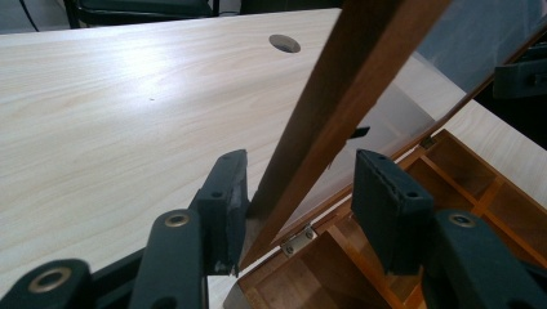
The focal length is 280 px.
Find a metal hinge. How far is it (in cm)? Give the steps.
Location: (302, 238)
Opposite edges: (284, 251), (312, 231)
Span in pixels = √((312 − 284)² + (251 − 231)²) = 34 px
Actual span ≈ 2.1 cm
Depth = focal length × actual span / span in pixels = 280 × 2.1 / 34 = 17.3 cm
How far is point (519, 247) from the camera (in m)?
0.232
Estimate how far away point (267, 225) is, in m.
0.092
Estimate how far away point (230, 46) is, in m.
0.368
